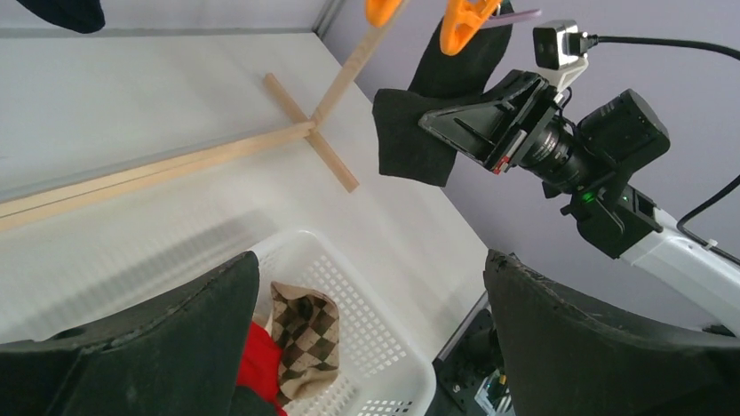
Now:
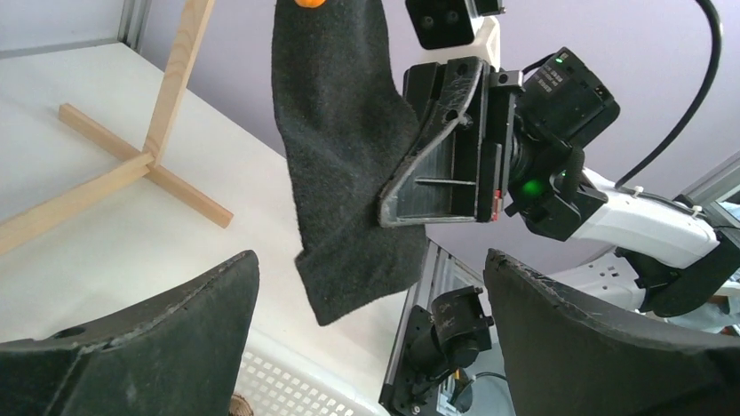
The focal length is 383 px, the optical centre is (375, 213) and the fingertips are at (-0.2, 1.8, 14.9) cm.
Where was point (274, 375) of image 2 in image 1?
[349, 295]
